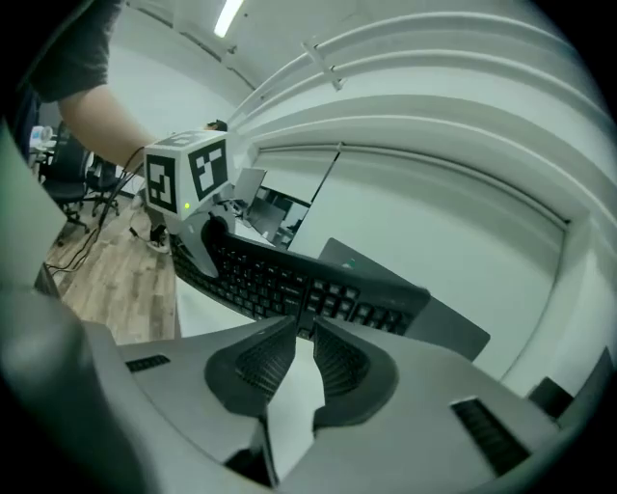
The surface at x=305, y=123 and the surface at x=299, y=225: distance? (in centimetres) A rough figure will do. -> Straight line: 115 cm.
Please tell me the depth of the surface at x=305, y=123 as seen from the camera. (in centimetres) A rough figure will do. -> Looks like 133 cm.
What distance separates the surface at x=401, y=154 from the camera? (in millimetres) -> Maybe 806 mm.
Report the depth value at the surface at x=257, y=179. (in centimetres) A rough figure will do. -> The surface at x=257, y=179 sits about 103 cm away.
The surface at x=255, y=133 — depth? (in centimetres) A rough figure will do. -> I'd say 211 cm.
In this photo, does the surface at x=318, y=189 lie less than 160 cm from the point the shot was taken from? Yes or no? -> Yes.
